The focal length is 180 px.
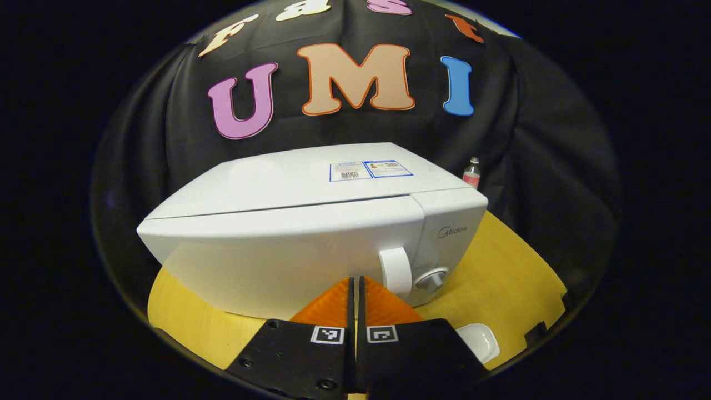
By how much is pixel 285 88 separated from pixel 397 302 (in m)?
0.626

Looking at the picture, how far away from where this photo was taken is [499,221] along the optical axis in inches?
17.37

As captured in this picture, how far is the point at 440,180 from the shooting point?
0.160 m

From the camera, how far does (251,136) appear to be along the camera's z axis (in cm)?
48.4

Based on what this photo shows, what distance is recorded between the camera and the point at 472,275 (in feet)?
0.963

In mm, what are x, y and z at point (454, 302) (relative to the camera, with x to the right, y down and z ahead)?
(187, 209, 245)

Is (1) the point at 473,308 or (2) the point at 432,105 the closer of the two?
(1) the point at 473,308

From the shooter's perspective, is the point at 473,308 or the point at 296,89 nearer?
the point at 473,308

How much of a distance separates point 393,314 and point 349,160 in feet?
0.650

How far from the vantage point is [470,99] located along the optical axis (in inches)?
17.62

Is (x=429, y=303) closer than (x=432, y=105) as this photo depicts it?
Yes

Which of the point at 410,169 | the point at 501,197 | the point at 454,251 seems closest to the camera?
the point at 454,251

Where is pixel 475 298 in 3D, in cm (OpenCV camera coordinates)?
(23.6, 20.8, 24.1)

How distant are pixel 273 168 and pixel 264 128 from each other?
39.2cm

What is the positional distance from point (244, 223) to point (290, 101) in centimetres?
51.4

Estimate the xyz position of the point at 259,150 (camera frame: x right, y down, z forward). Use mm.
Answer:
(-320, -204, 513)

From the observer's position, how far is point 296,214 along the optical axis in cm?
11.8

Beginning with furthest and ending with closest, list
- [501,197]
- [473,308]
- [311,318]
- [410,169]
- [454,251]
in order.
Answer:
[501,197], [473,308], [410,169], [454,251], [311,318]

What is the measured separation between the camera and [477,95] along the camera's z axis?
1.424 feet

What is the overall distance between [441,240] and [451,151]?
1.878 feet

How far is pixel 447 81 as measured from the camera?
41.4 centimetres

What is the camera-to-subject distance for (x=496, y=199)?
706 mm

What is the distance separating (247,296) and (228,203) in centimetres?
12.6
